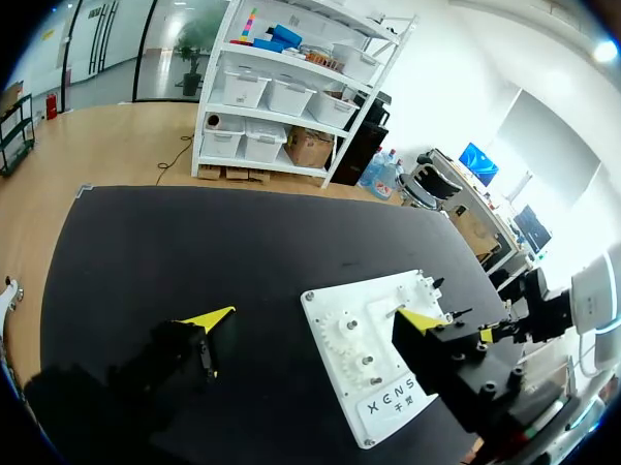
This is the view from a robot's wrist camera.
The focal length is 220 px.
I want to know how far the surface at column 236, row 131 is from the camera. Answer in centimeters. 122.9 cm.
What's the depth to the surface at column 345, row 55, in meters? 1.052 m.
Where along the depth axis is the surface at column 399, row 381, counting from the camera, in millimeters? 247 mm.
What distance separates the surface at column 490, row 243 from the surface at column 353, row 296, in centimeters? 144.2 cm.
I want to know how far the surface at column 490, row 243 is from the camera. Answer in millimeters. 1143 mm.
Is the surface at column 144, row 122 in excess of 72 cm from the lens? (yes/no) Yes.
